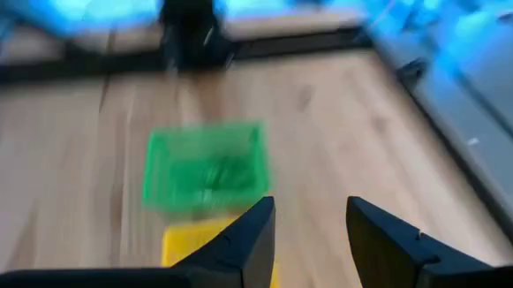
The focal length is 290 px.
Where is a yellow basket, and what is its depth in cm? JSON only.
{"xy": [187, 237], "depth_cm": 31.8}
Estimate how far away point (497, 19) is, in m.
2.56
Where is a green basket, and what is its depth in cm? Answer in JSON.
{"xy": [207, 166], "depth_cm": 41.7}
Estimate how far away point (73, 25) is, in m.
0.60
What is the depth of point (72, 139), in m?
0.43
